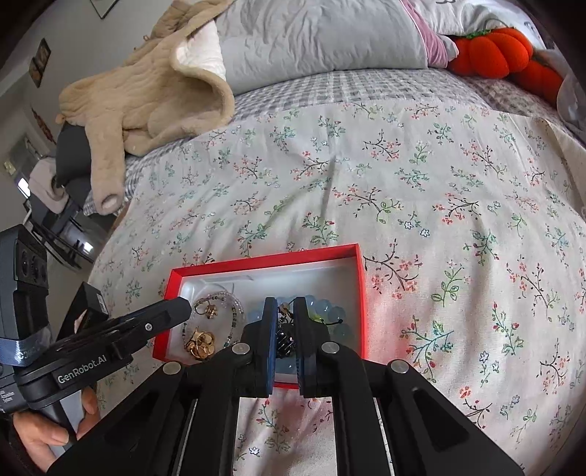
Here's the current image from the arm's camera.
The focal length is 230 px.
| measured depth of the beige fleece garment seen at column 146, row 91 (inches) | 24 |
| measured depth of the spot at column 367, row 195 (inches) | 9 |
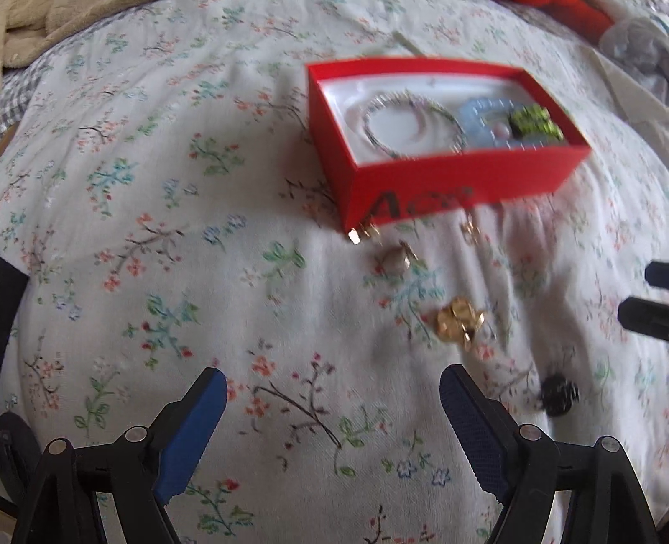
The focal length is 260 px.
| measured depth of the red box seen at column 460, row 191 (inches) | 6 |
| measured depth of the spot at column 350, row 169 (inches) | 5 |
